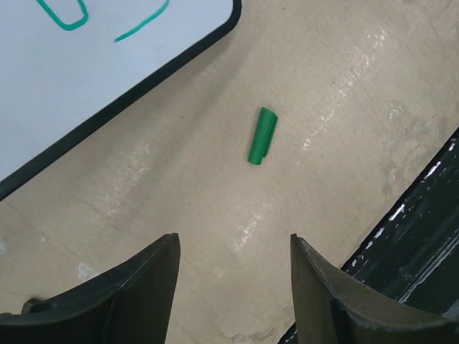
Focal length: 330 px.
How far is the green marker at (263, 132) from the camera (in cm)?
24.2
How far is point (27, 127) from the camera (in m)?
0.137
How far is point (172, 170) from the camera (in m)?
0.253
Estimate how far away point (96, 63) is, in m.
0.153
